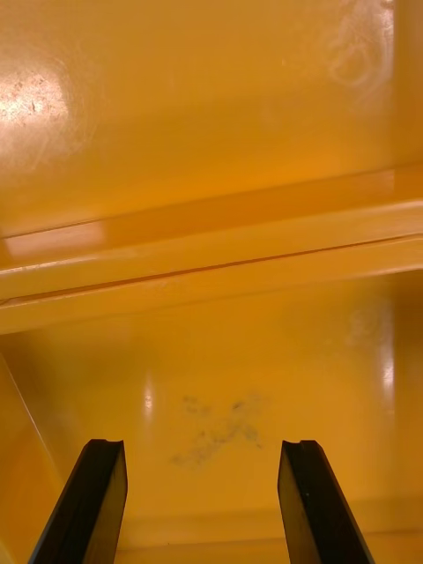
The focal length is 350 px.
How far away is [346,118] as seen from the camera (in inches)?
7.22

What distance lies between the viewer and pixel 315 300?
0.733 ft

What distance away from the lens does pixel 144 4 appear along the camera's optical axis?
6.64 inches

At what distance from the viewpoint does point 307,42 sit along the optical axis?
17.2 cm

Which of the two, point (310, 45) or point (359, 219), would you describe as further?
point (310, 45)

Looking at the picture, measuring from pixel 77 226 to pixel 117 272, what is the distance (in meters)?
0.07

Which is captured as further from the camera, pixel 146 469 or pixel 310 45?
pixel 146 469

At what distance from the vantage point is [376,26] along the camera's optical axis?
0.17 metres

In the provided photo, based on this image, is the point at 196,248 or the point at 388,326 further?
the point at 388,326

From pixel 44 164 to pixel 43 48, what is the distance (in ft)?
0.19

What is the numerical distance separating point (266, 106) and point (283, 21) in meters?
0.04

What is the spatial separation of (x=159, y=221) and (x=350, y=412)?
0.648 feet

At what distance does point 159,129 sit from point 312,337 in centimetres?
16.1

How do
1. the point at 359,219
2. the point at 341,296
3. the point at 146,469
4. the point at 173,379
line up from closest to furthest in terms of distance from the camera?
the point at 359,219 < the point at 341,296 < the point at 173,379 < the point at 146,469

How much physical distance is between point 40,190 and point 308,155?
156 mm

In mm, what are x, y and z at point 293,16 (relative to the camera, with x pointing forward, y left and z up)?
(168, -43, 130)

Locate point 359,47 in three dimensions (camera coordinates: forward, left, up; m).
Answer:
(0.171, -0.078, 0.117)

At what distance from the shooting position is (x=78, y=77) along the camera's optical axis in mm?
182

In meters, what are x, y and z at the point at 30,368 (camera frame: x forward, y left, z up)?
(0.253, 0.127, -0.064)

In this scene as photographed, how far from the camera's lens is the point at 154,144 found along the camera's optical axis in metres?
0.19

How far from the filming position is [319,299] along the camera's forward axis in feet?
0.73

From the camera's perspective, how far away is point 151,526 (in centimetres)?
31.1

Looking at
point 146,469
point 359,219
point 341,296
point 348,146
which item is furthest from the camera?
point 146,469
